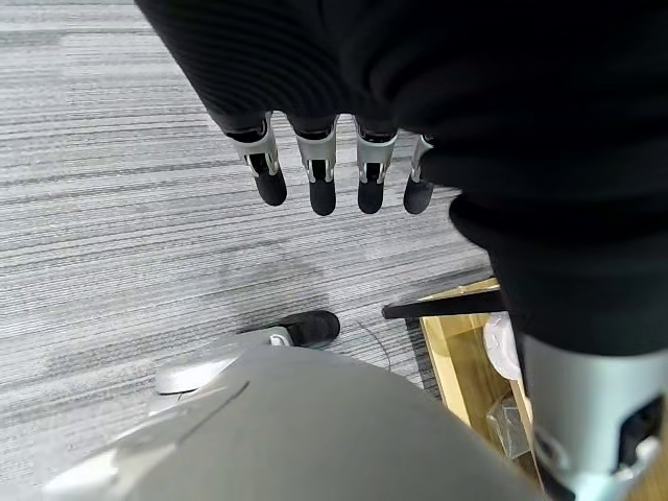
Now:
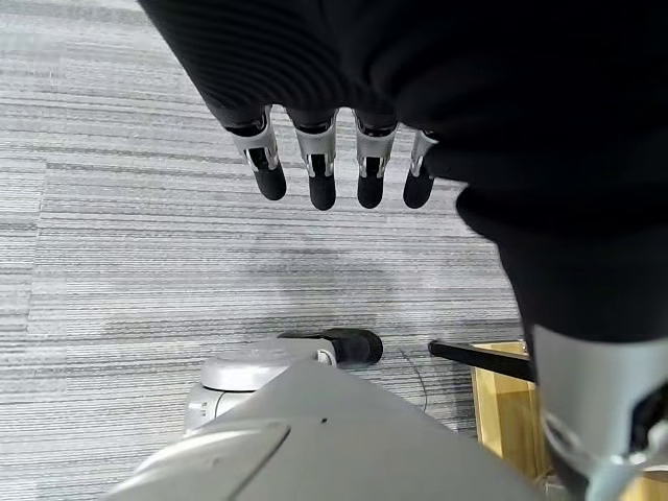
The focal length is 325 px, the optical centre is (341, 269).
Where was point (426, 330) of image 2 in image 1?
[378, 298]
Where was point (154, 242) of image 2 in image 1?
[82, 267]
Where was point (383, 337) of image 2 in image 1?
[339, 313]
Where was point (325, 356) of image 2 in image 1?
[278, 340]
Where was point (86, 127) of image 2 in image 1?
out of view
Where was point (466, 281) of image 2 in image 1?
[405, 245]
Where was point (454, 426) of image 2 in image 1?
[418, 380]
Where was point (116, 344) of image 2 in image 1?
[62, 379]
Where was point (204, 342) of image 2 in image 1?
[157, 358]
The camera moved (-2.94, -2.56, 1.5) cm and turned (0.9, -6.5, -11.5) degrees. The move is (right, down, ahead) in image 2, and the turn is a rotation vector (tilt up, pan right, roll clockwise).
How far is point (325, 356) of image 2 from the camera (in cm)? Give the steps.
Same point in image 1: (278, 340)
Lens distortion: small
Without the rotation = (278, 340) rotated by (-0.9, 6.5, 11.5) degrees = (302, 334)
Shift in x = 302 − 325 = -23 px
Pixels from centre = 302 − 341 = -39 px
Depth = (focal length × move right − pixels from centre × move ahead) ÷ shift = (325 × (-2.94) − (-39) × 1.5) ÷ (-23) = (-955.5 − (-58.5)) ÷ (-23) = -897 ÷ (-23) = 39.0 cm
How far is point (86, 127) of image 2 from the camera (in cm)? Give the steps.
Same point in image 1: out of view, so can't triangulate
Depth ≈ 54.4 cm
